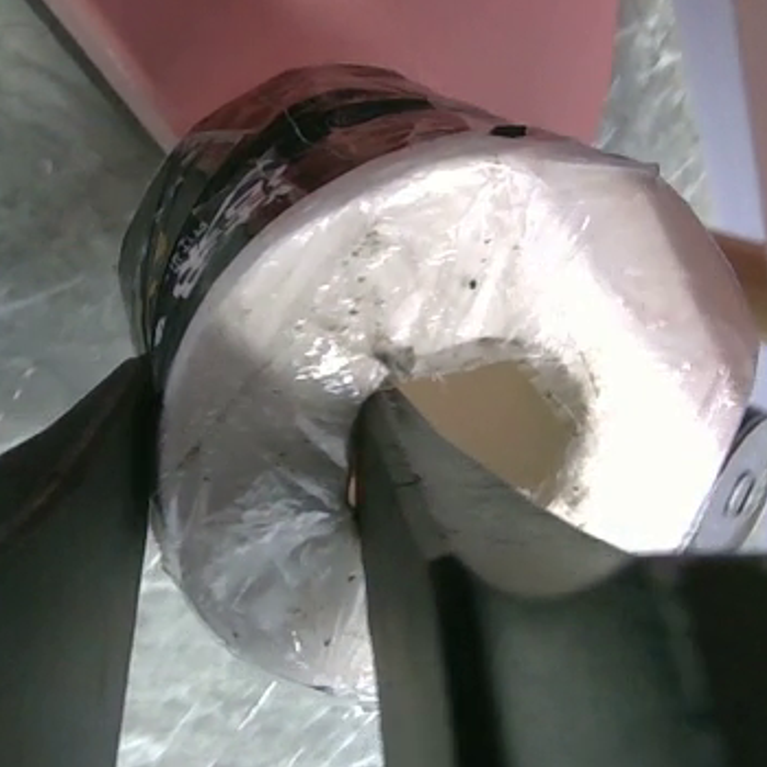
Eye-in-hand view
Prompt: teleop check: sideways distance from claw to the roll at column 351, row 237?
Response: Right 0.6in.

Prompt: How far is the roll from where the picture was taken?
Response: Roughly 4.9in.

